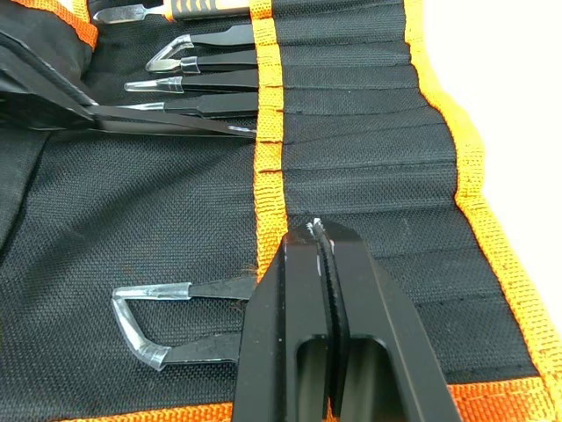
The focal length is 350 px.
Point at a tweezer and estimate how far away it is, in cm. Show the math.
Location: (242, 81)
Opposite edges: (126, 89), (257, 80)
Span in the image = √((257 − 126)² + (89 − 80)²) = 131 px
Actual span ≈ 5.7 cm
Depth = focal length × actual span / span in the image = 350 × 5.7 / 131 = 15.2 cm
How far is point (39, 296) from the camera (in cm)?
9.7
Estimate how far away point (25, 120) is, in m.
0.117
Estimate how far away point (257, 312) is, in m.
0.063
